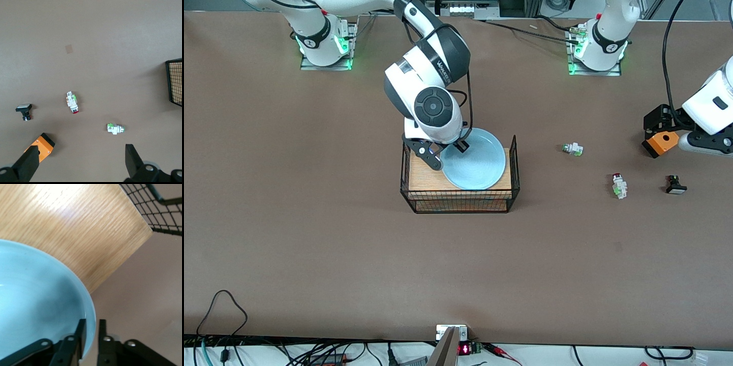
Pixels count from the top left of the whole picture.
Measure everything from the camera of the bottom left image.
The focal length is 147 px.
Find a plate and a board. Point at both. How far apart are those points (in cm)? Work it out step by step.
Plate: at (27, 298), depth ≈ 15.6 cm
Board: at (76, 229), depth ≈ 14.6 cm
Difference in the image plane ≈ 8.9 cm
Depth difference = 15.6 - 14.6 = 1.0 cm
Distance = √(difference in the image plane² + depth difference²) = √(8.9² + 1.0²) = 9.0 cm
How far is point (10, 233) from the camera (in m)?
0.137
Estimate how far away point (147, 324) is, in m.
0.431
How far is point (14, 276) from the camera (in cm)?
14.6
